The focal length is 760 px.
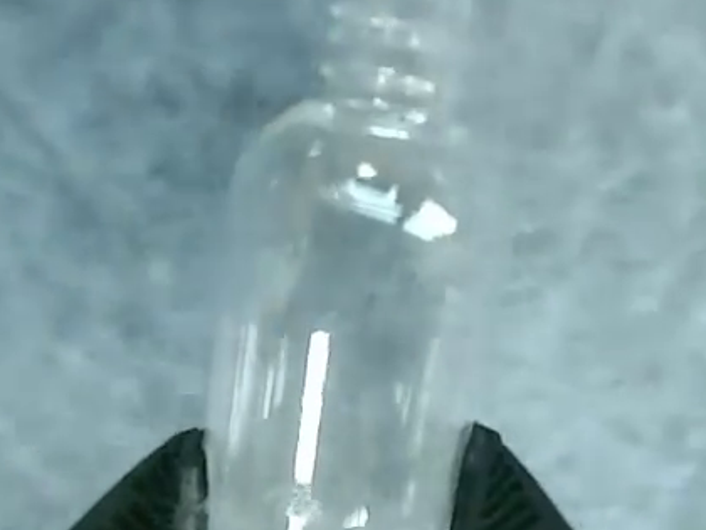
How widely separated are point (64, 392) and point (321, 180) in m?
0.061

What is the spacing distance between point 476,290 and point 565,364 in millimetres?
24

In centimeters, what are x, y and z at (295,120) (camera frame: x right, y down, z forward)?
(-0.9, -2.3, 12.5)

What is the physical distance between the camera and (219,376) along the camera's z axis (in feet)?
0.436

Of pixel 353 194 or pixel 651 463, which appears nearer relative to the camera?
pixel 353 194

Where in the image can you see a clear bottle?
(338, 295)

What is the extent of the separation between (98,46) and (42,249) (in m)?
0.035

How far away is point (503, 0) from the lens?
12.2cm

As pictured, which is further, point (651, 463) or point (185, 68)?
point (651, 463)

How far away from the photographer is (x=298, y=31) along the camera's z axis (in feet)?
0.400

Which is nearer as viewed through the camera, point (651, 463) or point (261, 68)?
point (261, 68)

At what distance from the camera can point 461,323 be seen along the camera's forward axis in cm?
13.1

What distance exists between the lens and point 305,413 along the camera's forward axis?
0.129 metres

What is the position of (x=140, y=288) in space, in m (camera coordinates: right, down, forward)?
(-0.037, 0.004, 0.132)

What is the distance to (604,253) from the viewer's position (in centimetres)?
13.4

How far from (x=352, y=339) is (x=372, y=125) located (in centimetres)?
3.5

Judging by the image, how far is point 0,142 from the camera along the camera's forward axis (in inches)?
4.88

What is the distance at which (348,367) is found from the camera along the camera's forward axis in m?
0.127
